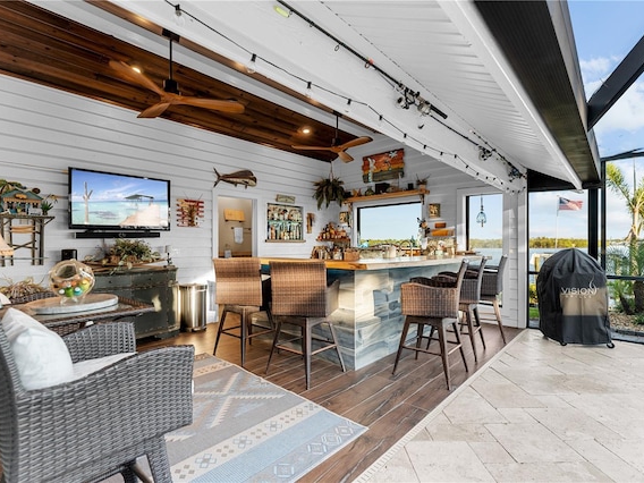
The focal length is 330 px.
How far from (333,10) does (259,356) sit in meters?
3.19

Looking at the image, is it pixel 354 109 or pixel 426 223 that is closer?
pixel 354 109

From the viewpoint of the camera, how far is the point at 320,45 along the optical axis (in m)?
1.83

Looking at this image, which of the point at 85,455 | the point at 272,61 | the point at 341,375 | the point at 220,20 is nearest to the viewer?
the point at 85,455

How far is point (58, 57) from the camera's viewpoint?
3.25 meters

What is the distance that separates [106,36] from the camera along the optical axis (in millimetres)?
3048

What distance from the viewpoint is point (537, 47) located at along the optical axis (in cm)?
142

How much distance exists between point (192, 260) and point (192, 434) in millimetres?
3244

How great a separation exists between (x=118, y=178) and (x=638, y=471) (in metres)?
5.46

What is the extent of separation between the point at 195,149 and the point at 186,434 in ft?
13.4

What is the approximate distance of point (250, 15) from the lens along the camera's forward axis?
4.91 feet

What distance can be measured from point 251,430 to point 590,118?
3.47 meters

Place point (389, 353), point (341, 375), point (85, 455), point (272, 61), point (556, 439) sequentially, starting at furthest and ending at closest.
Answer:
point (389, 353) → point (341, 375) → point (556, 439) → point (272, 61) → point (85, 455)

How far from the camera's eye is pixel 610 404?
8.56 ft

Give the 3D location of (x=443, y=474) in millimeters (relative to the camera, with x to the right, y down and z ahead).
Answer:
(671, 1283, 1793)

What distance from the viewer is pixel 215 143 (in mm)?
5268

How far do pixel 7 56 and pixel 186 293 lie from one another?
3.16 metres

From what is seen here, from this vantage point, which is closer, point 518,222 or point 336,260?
point 336,260

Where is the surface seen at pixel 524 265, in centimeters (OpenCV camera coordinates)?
(309, 37, 498)

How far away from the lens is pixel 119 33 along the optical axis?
10.0 feet

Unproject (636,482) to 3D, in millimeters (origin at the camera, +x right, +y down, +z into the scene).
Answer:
(1697, 1300, 1761)

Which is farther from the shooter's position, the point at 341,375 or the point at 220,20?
the point at 341,375

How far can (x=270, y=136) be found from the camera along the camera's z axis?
18.6ft
